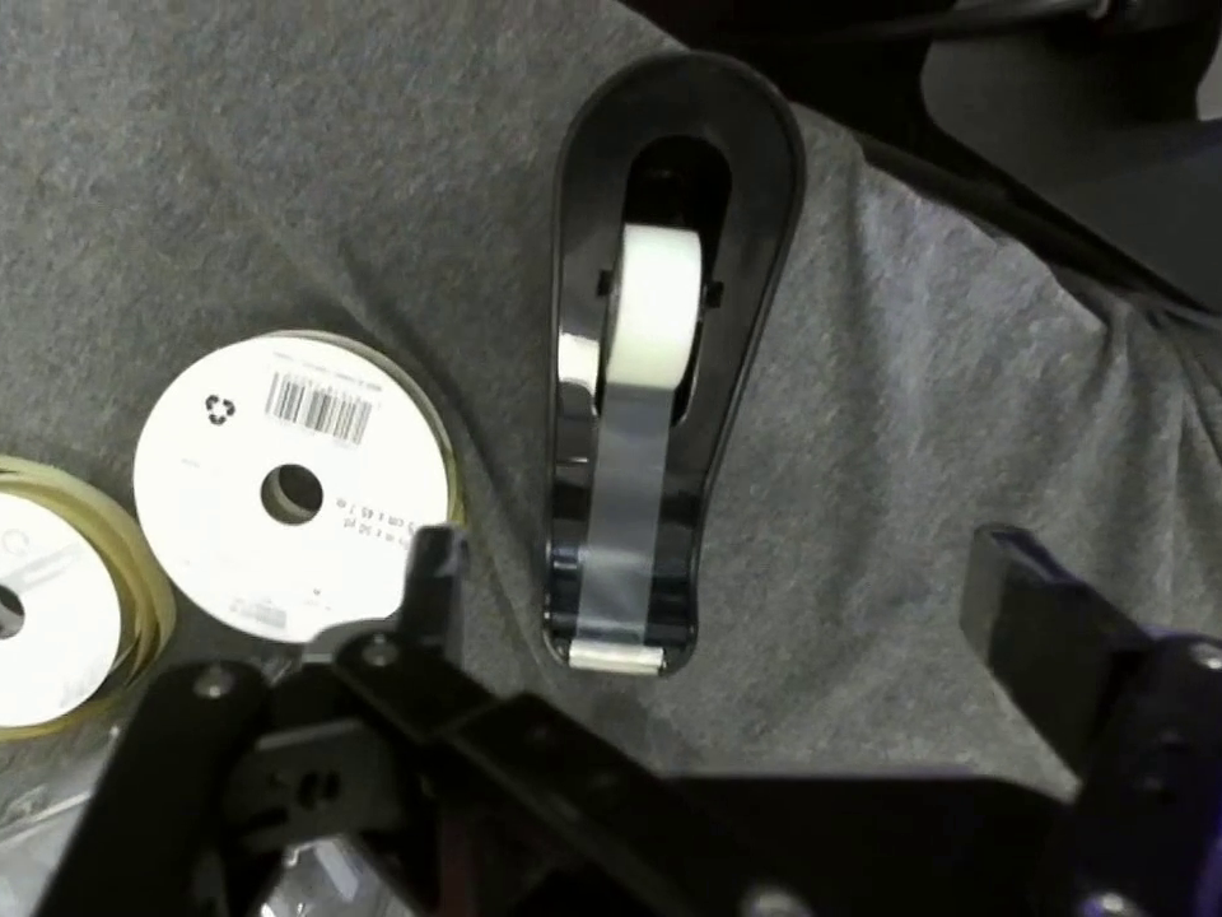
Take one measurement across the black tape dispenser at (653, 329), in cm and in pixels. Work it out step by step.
Real span ≈ 16.6 cm
Endpoints: (591, 671), (703, 55)
Span in the image = √((703 - 591)² + (671 - 55)²) = 626 px
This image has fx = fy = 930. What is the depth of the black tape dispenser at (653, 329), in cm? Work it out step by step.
Distance = focal length · real span / span in the image = 930 · 16.6 / 626 = 24.7 cm
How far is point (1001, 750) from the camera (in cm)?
34.3
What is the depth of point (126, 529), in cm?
31.5
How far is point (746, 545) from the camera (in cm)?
32.6
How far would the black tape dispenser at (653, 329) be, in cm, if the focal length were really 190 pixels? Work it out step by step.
Distance = focal length · real span / span in the image = 190 · 16.6 / 626 = 5.0 cm
